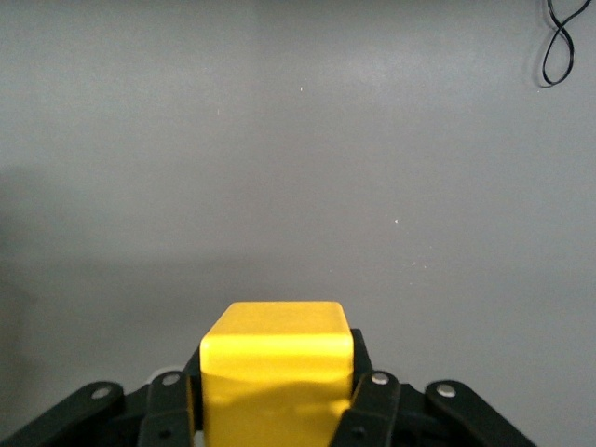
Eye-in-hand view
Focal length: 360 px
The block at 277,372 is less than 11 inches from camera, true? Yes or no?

Yes.

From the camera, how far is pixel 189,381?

~4.7 inches.

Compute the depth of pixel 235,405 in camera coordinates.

~4.6 inches.

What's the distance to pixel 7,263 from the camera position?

~22.9 inches.

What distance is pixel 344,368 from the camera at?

~4.5 inches.

